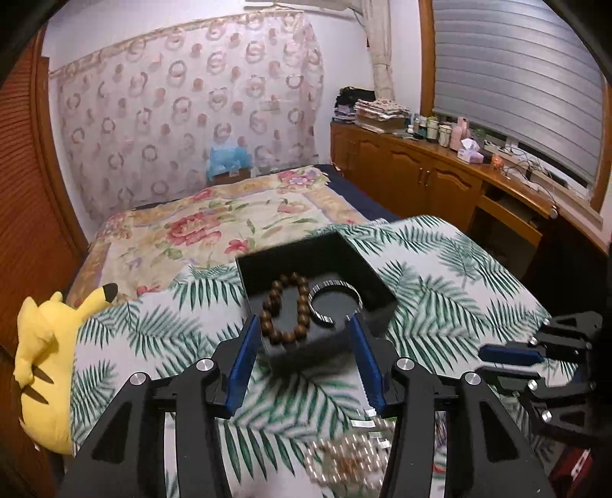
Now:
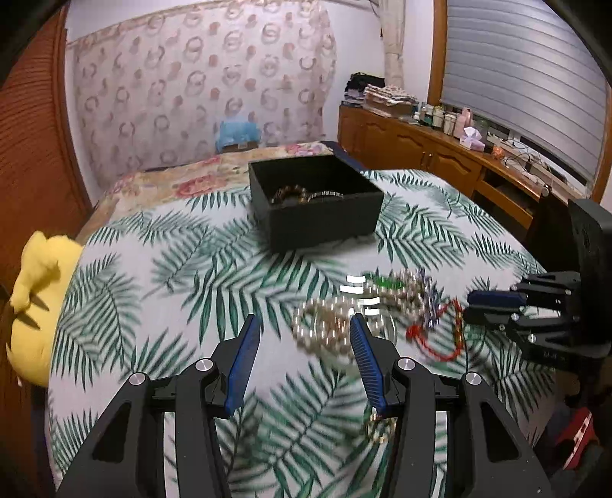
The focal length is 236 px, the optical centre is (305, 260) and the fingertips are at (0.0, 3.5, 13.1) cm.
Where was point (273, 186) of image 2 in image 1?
[267, 280]
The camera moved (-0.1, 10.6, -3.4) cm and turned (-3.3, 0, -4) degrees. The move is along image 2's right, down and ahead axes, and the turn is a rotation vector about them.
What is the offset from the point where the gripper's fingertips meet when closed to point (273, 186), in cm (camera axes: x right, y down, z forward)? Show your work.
Match in image 1: (267, 280)
Lens distortion: small
With the camera's turn undone = (267, 280) rotated by (3.3, 0, 4) degrees = (266, 264)
Shift in y = 264 - 186 = 78 px
Pixels from centre = 264 - 260 = 4 px
Depth = (focal length × move down - pixels from centre × move ahead) / shift = (236 × 10.6 - 4 × (-3.4)) / 78 = (2501.6 - (-13.6)) / 78 = 2515.2 / 78 = 32.2 cm
Right of the camera ≈ -4.6 cm
Down from the camera ≈ -10.6 cm
From the fingertips = (right, down, depth) - fingertips = (-4.6, -10.6, 32.2) - (0.0, 3.5, 13.1) = (-4.6, -14.1, 19.1) cm
Would closing now pinch that exact spot? no
